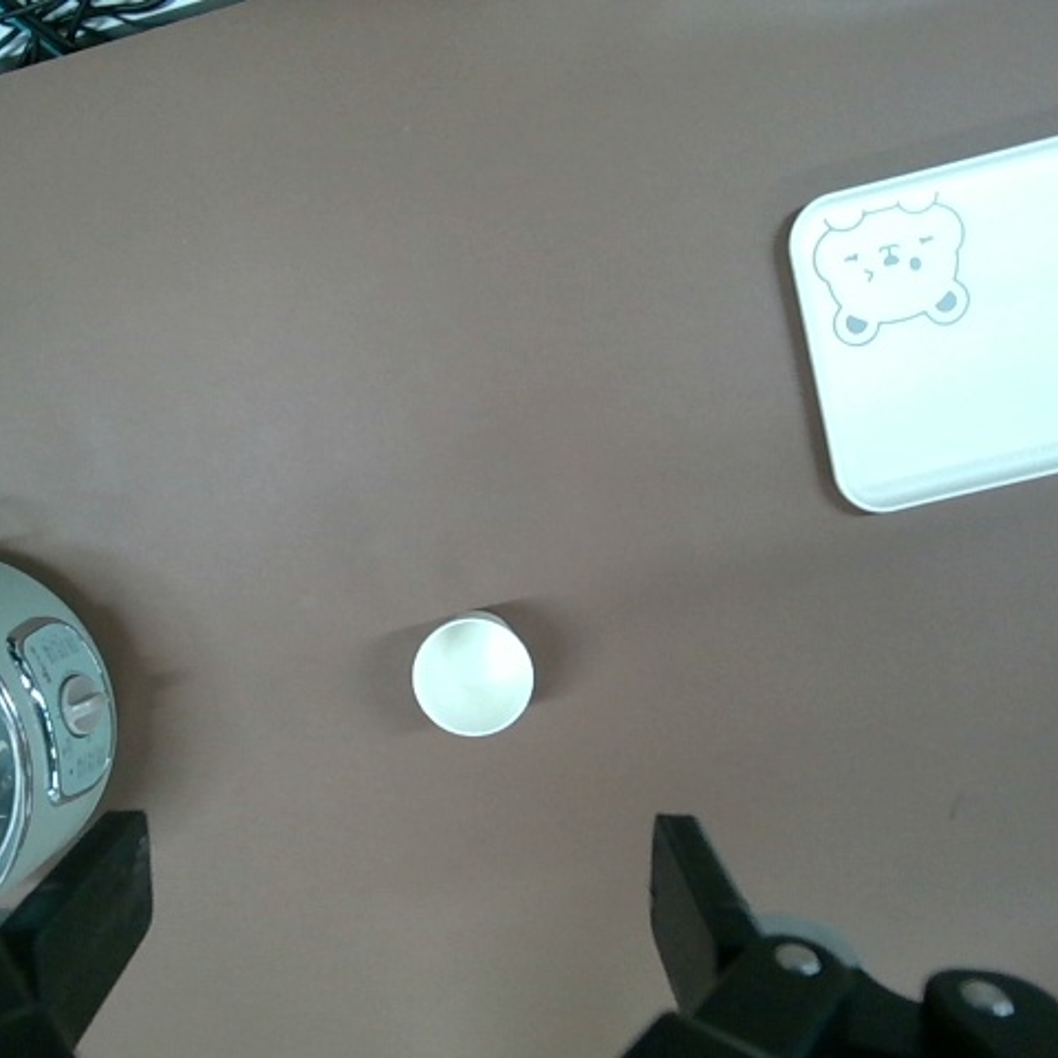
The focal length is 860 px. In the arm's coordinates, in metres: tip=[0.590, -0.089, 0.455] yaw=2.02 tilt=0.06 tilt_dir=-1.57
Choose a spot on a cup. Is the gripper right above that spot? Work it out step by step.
Cup: at (474, 673)
Spot straight below the gripper: (476, 584)
Gap right in the picture ≈ 0.002 m
Gap up in the picture ≈ -0.047 m
Picture right, in the arm's axes = (cos(yaw), sin(yaw)) = (cos(2.02), sin(2.02)) = (-0.434, 0.901)
Picture up, in the arm's axes = (-sin(yaw), cos(yaw)) = (-0.901, -0.434)
Move = gap right · picture right + gap up · picture up = 0.002 · (-0.434, 0.901) + (-0.047) · (-0.901, -0.434) = (0.041, 0.022) m
Target = tip + move = (0.590, -0.089) + (0.041, 0.022) = (0.631, -0.067) m
Length of the move = √(0.041² + 0.022²) = 0.047 m
Lined up (within 0.02 m)? 0.047 ≥ 0.02, so no
